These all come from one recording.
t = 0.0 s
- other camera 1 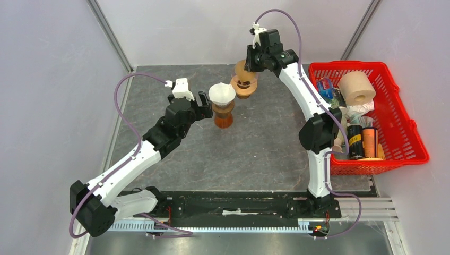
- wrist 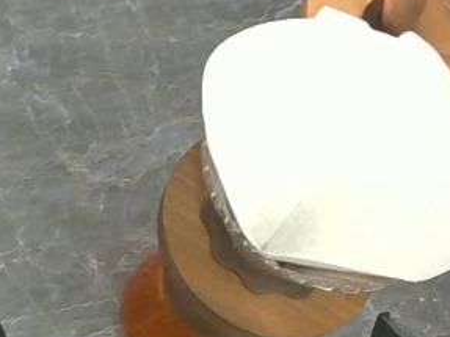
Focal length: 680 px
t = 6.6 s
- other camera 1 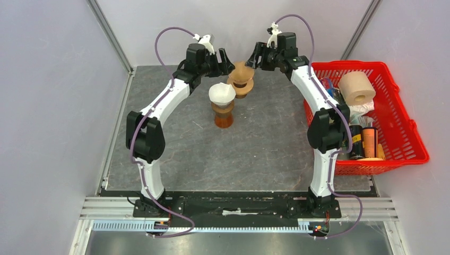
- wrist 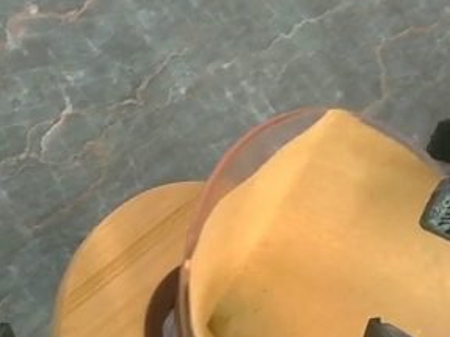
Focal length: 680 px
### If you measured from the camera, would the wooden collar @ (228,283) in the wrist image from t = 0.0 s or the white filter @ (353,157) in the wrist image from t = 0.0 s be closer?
white filter

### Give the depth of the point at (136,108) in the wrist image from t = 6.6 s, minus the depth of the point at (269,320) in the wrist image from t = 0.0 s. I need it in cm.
16.6

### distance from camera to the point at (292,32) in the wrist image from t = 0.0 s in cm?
24.1

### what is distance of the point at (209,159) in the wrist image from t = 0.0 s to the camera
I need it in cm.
21.6

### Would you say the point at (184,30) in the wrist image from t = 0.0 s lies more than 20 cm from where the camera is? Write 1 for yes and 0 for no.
1

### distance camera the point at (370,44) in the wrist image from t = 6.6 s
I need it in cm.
56.9

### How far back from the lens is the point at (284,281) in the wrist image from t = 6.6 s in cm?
22.4

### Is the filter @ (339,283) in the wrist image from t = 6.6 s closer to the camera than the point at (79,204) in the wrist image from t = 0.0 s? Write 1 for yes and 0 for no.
1

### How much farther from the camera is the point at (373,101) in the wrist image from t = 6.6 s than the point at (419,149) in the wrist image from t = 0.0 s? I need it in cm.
31.9

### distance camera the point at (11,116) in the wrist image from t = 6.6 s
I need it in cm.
38.8

